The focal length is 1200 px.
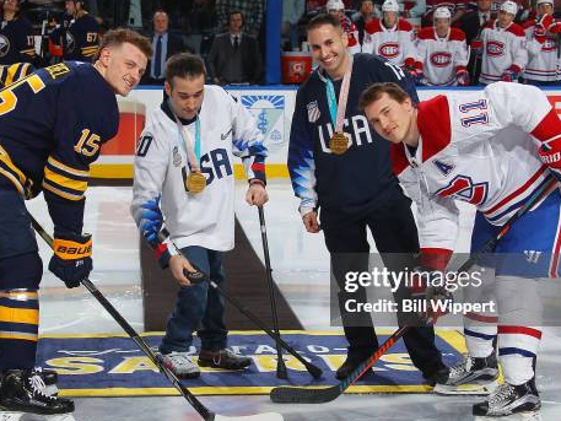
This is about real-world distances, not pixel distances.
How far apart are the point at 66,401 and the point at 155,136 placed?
3.91 ft

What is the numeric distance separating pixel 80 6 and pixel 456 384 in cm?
873

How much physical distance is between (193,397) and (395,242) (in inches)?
47.1

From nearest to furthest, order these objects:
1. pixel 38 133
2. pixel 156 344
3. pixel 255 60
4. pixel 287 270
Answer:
pixel 38 133, pixel 156 344, pixel 287 270, pixel 255 60

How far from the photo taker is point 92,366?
5341mm

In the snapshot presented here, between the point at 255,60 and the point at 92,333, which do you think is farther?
the point at 255,60

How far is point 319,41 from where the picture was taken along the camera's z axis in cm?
504

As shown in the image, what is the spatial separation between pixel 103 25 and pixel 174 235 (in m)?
8.40

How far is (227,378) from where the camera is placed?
5.21 metres

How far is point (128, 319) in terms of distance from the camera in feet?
20.7

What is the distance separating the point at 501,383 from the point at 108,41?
7.07ft

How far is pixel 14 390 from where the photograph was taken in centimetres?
453

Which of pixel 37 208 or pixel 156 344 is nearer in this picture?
pixel 156 344

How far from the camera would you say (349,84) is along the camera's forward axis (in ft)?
16.9

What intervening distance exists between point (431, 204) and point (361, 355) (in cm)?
89

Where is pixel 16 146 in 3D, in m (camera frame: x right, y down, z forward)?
(-1.00, -0.24, 4.54)

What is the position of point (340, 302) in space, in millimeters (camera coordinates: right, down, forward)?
(271, 416, 5431)

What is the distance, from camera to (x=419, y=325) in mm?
4971

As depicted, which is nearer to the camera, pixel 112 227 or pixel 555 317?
pixel 555 317

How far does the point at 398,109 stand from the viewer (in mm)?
4405

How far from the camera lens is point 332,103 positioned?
17.0 feet

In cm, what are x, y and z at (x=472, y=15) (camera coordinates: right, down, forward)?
(220, -224, 1382)

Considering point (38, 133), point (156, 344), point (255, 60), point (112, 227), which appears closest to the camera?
point (38, 133)
